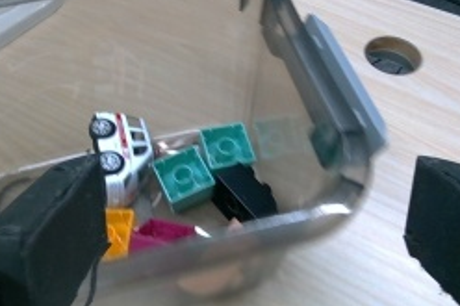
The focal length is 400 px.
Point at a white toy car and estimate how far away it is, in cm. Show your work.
Position in the image: (119, 151)
Opposite edges: (115, 113), (135, 196)
Apparent span = √((135 - 115)² + (196 - 113)²) = 85 px
True span ≈ 5.9 cm
Depth = focal length × true span / apparent span = 400 × 5.9 / 85 = 27.8 cm
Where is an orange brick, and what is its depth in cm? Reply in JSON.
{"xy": [117, 232], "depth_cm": 24.6}
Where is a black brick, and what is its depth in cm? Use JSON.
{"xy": [245, 193], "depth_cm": 24.7}
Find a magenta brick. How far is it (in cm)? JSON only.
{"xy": [162, 232], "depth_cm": 24.5}
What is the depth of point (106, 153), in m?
0.251
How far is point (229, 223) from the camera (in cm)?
26.9
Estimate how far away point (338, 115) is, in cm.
15.8
